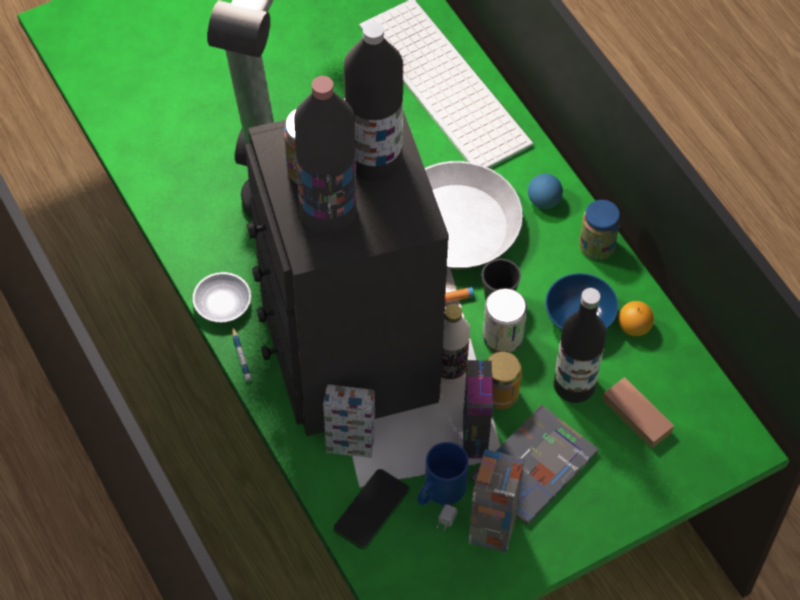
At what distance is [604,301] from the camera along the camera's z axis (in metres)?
3.318

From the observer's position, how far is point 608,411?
3219mm

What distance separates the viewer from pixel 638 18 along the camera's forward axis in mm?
4529

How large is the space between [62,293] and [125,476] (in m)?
0.407

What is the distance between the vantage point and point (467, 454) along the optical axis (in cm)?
315.2

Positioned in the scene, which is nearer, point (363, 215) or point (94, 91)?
point (363, 215)

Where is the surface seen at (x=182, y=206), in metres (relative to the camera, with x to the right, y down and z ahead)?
(-0.414, -0.178, 3.443)

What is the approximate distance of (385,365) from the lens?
305.3 cm

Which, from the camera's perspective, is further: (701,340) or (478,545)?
(701,340)

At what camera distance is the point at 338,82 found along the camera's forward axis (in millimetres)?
3604

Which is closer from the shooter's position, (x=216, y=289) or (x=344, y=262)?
(x=344, y=262)

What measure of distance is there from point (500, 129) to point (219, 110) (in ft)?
1.818

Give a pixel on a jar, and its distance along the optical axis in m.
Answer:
(505, 379), 3.134 m

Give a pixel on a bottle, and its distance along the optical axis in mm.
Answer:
(325, 159), 2611 mm

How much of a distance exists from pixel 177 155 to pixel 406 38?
1.725ft

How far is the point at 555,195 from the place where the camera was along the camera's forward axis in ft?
11.156

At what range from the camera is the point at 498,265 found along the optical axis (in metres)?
3.295

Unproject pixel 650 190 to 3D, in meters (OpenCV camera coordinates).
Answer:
(0.453, -0.198, 3.275)

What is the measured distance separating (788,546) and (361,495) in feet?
3.650
